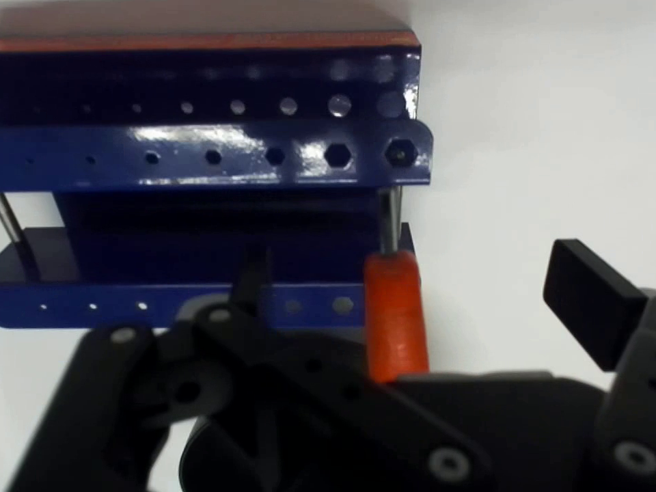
What distance separates the surface at (139, 391) from the camera? Answer: 87 mm
Depth estimate for the surface at (402, 413), please. Answer: 74 mm
Quick one: depth of the surface at (169, 386)? Answer: 110 mm
